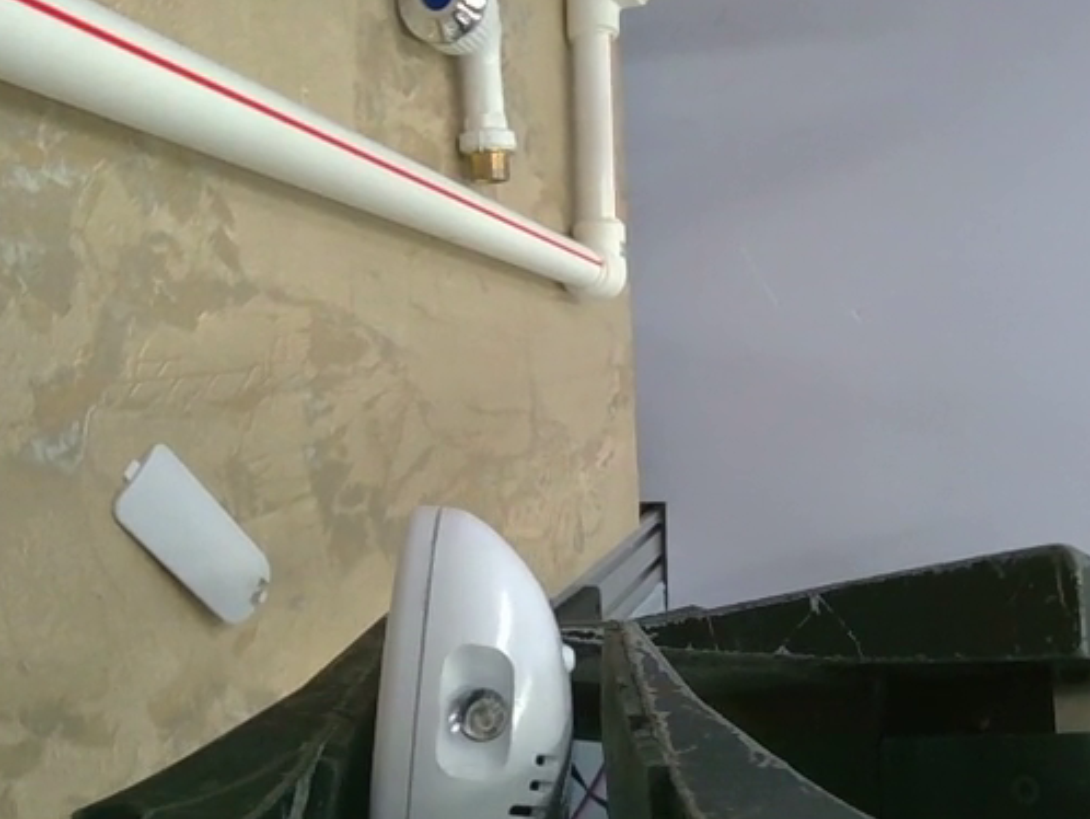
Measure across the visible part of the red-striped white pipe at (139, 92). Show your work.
True span ~ 2.4 cm
Opposite edges: (128, 125), (160, 36)
Span in pixels = sqrt((160 - 128)**2 + (125 - 36)**2) = 95 px
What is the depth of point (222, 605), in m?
0.30
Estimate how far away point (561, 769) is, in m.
0.11
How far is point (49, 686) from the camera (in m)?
0.24
